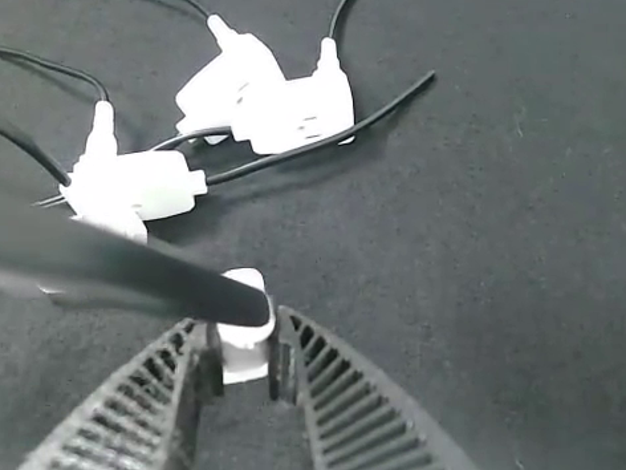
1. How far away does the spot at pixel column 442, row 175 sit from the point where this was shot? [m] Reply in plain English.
In camera coordinates, the spot at pixel column 442, row 175 has a depth of 0.27 metres.
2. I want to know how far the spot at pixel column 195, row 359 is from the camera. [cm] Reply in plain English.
Looking through the camera, the spot at pixel column 195, row 359 is about 12 centimetres away.
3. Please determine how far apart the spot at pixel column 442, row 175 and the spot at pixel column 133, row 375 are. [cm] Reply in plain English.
Measured point to point, the spot at pixel column 442, row 175 and the spot at pixel column 133, row 375 are 19 centimetres apart.
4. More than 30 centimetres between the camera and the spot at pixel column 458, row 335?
No.
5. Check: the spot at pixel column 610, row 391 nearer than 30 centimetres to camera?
Yes.
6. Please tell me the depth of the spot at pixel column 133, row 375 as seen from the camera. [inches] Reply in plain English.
The depth of the spot at pixel column 133, row 375 is 4 inches.
